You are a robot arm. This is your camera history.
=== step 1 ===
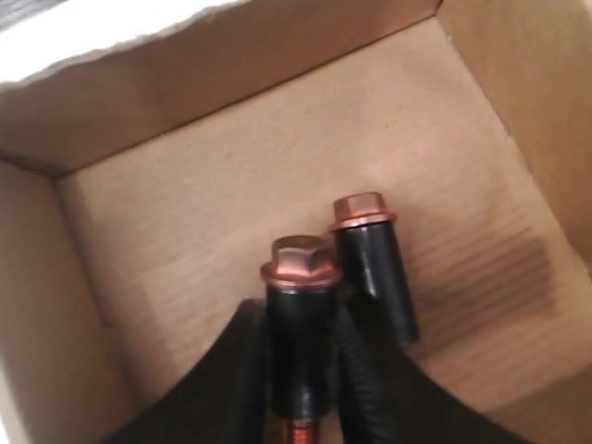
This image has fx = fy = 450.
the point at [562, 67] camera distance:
11.8 cm
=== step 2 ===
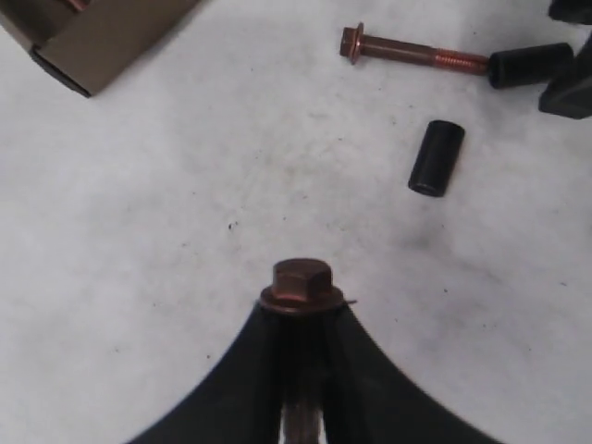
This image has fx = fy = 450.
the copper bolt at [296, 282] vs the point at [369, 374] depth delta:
2.5 cm
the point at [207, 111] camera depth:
24.0 cm
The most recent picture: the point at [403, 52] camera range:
22.8 cm
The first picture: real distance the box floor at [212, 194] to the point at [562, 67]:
10.5 cm
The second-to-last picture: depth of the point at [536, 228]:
15.0 cm
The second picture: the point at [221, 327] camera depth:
22.4 cm
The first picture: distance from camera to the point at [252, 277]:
14.2 cm
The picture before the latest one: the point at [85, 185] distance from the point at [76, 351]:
5.3 cm
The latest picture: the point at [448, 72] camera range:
23.4 cm
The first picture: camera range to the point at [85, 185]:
14.4 cm
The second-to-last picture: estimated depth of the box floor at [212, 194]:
14.7 cm
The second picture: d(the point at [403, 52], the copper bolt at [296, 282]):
16.6 cm
